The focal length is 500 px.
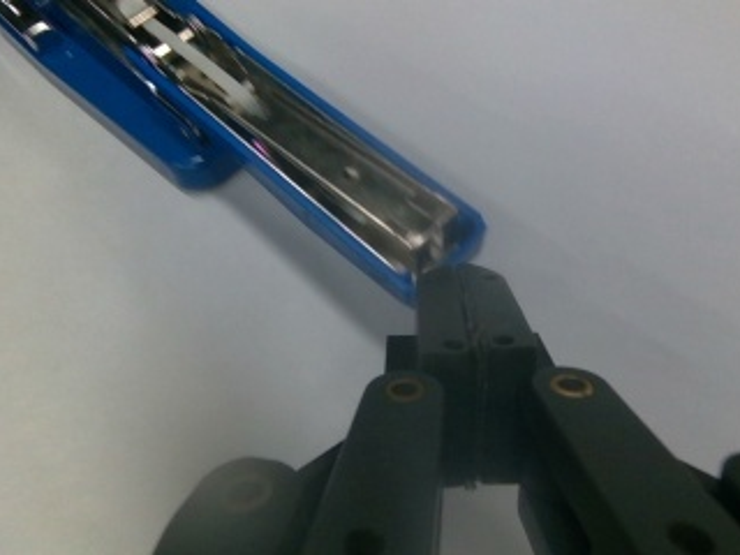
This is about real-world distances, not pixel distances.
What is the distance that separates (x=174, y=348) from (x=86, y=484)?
0.037 metres

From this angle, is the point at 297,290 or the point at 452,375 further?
the point at 297,290

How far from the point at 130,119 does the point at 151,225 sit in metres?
0.036

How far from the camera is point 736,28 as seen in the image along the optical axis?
16.5 centimetres

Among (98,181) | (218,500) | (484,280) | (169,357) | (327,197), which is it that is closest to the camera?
(218,500)

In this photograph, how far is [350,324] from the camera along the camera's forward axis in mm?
135

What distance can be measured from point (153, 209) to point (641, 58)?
167 mm

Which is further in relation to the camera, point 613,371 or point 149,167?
point 149,167

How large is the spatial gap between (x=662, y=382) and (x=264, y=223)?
0.382 feet

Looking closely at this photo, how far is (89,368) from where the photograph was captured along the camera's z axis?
0.456 ft

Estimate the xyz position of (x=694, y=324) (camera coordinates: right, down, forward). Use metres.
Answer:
(0.084, 0.012, 0.123)

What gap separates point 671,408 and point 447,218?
73 millimetres

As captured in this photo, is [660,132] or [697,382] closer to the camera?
[697,382]

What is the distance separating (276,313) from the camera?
13.9 cm

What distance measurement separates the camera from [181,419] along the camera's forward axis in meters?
0.130

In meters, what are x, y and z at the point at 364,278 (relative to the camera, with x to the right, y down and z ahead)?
(-0.001, 0.000, 0.141)

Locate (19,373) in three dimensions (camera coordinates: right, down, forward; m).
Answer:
(-0.093, 0.026, 0.141)

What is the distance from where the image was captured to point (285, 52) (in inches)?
7.21

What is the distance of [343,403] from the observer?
0.126 metres

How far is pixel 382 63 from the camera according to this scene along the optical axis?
175mm

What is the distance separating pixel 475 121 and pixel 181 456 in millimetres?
128

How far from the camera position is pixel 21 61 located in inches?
7.70

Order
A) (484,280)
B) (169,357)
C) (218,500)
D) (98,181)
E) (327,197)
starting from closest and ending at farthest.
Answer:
1. (218,500)
2. (484,280)
3. (327,197)
4. (169,357)
5. (98,181)
